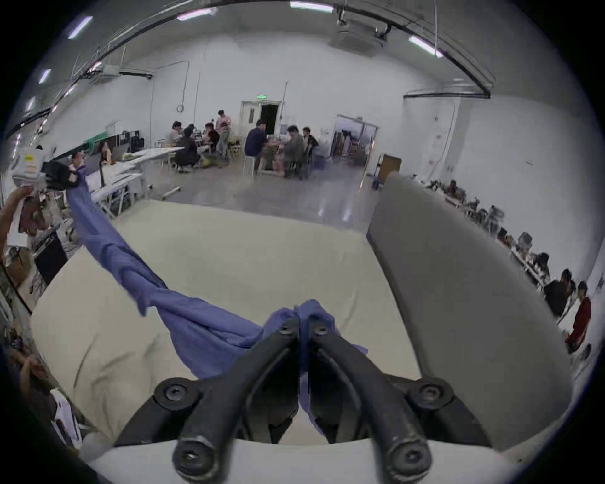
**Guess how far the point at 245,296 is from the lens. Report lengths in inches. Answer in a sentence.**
The range from the camera to the point at 245,296 is 26.8 inches.

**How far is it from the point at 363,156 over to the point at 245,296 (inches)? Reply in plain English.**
Straight-line distance, the point at 363,156 to the point at 245,296: 280.1 inches.

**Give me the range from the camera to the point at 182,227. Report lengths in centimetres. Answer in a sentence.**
In this image, the depth of the point at 182,227 is roughly 96.1 centimetres.

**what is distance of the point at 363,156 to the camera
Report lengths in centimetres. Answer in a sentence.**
The point at 363,156 sits 624.5 centimetres from the camera.

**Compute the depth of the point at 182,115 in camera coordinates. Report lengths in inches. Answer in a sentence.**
The distance between the lens and the point at 182,115 is 190.6 inches.

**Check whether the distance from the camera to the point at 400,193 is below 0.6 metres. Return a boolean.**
False

